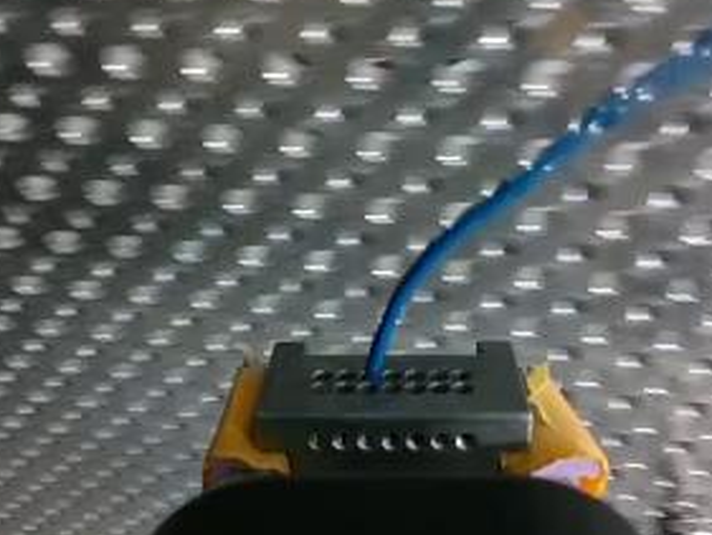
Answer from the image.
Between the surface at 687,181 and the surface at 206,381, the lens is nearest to the surface at 687,181.
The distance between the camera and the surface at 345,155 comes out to 7.6 in.
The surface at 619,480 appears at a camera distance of 10.3 in.
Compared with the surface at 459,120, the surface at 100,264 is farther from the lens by 2.3 in.
